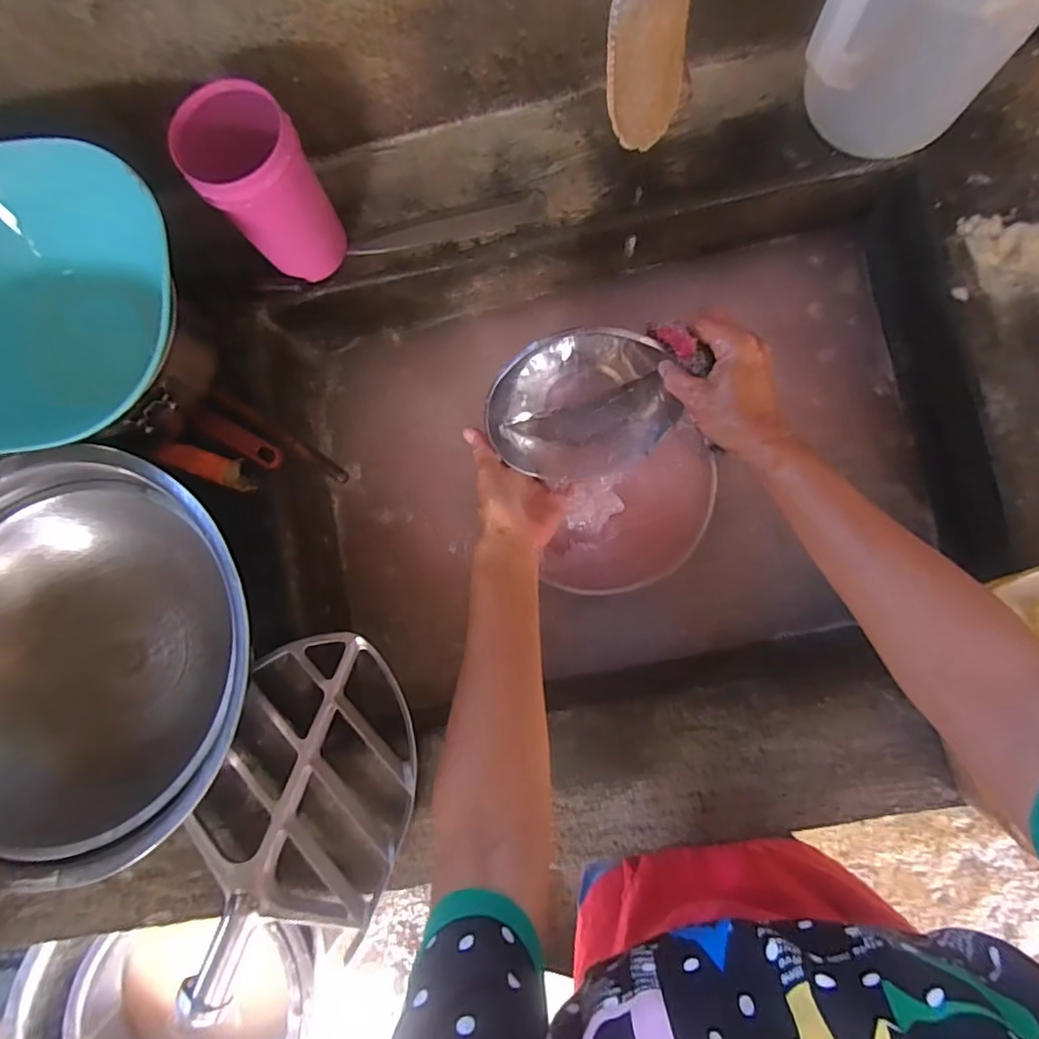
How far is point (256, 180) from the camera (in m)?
0.433
